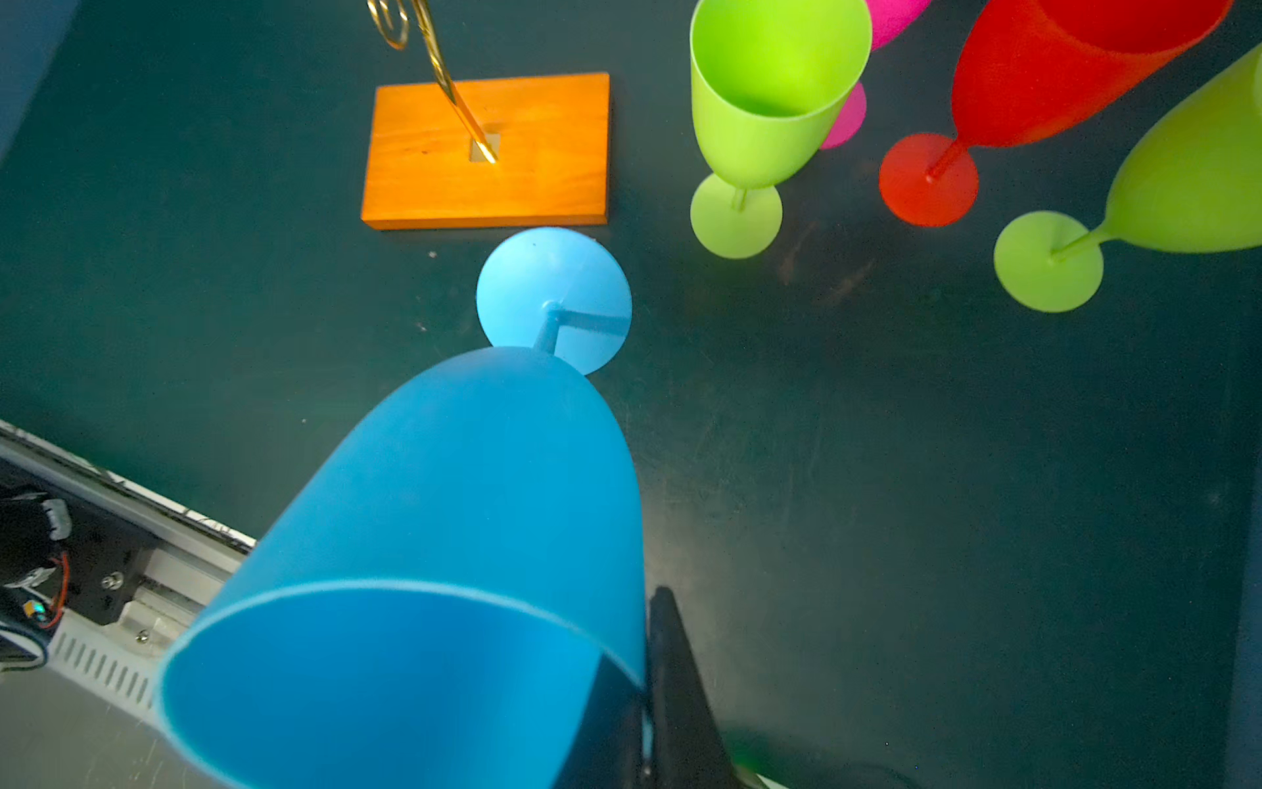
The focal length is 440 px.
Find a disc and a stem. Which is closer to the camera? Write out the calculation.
Disc: pixel (549, 269), depth ≈ 16.2 cm
Stem: pixel (944, 160), depth ≈ 33.2 cm
Comparison: 16.2 < 33.2
Closer: disc
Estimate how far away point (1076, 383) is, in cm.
32.6
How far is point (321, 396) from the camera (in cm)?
38.4
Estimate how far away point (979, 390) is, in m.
0.331
